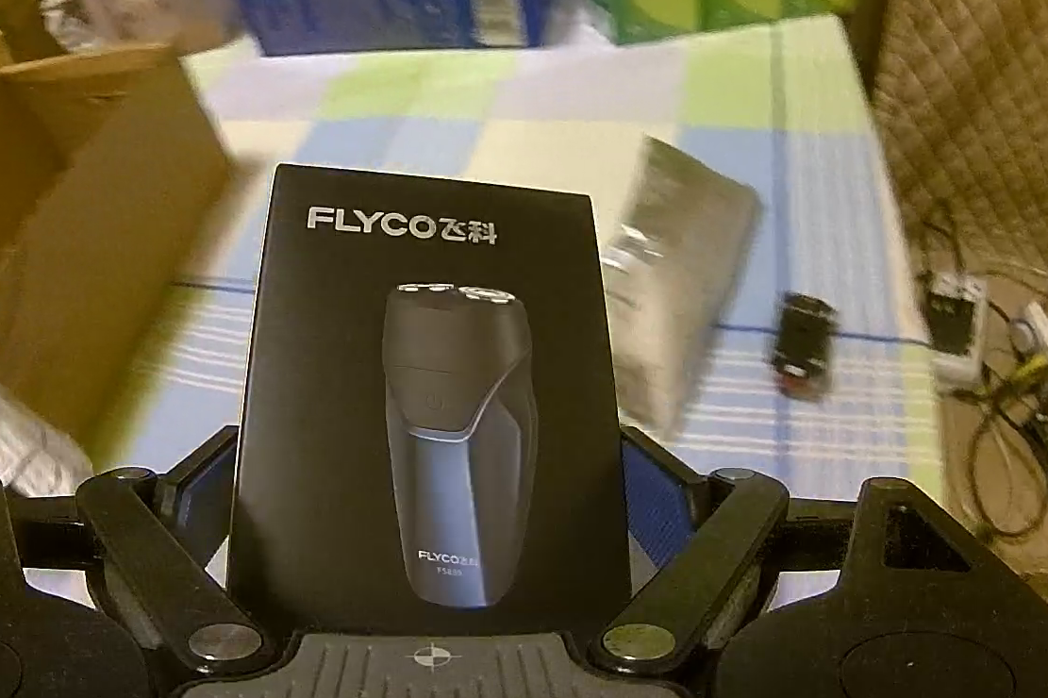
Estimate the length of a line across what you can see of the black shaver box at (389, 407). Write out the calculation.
Real size: about 6.5 cm
Edges: (245, 394), (616, 428)
Apparent size = sqrt((616 - 245)^2 + (428 - 394)^2) = 373 px
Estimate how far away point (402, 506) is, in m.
0.109
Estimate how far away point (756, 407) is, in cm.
33.1
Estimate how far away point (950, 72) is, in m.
0.534
